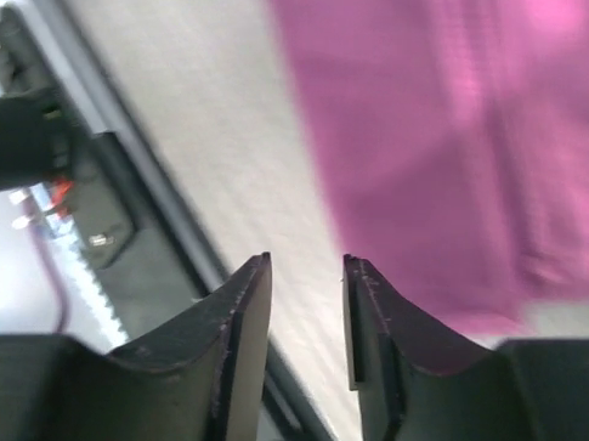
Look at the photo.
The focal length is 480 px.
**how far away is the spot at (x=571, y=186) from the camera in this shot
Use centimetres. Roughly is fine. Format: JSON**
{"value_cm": 15}

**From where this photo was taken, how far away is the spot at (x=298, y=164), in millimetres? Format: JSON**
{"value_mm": 225}

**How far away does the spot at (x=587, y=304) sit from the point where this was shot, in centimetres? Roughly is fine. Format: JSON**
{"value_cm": 16}

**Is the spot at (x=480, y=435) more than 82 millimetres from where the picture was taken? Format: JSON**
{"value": false}

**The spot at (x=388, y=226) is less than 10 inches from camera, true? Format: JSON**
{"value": true}

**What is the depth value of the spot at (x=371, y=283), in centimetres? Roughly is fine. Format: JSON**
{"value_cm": 11}

